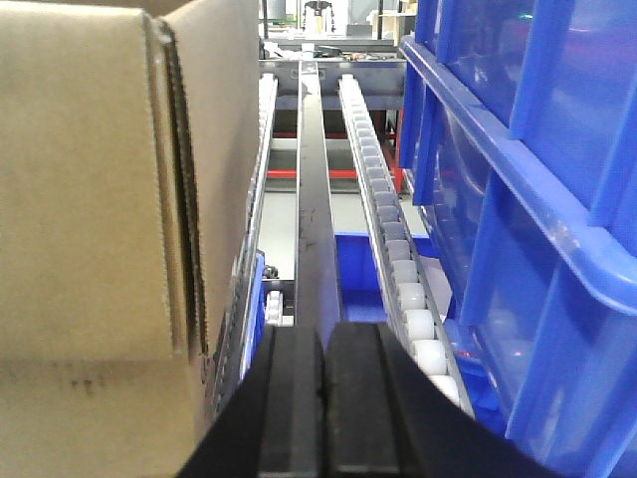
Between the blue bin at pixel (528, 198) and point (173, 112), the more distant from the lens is the blue bin at pixel (528, 198).
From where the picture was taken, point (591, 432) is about 9.5in away.
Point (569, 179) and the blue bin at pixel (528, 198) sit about 0.8in from each other.
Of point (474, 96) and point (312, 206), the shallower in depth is point (474, 96).
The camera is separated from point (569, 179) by 9.6in.
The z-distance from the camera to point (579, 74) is 9.7in.
